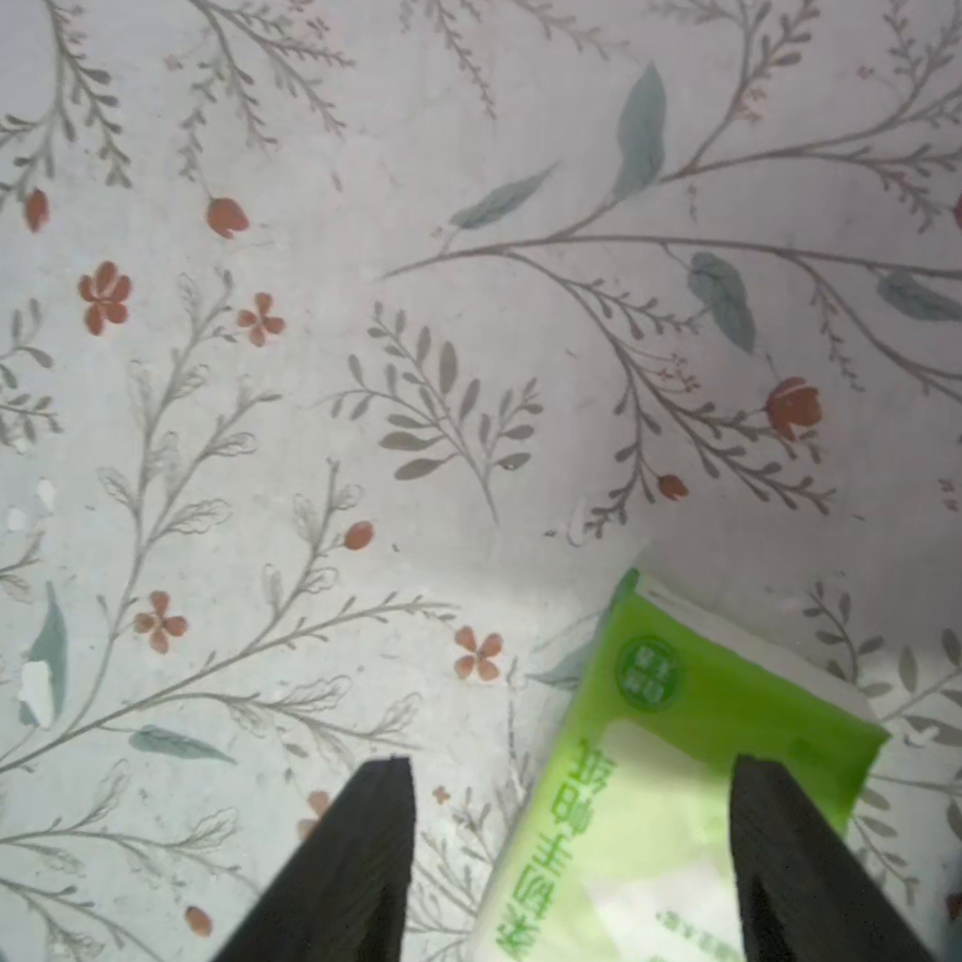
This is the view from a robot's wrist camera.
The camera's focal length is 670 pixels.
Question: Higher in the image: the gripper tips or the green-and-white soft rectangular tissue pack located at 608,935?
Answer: the gripper tips

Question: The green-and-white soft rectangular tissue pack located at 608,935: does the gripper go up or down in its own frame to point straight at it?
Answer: down

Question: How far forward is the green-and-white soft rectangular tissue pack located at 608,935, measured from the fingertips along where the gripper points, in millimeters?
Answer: about 7 mm

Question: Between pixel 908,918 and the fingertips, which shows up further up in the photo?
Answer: the fingertips

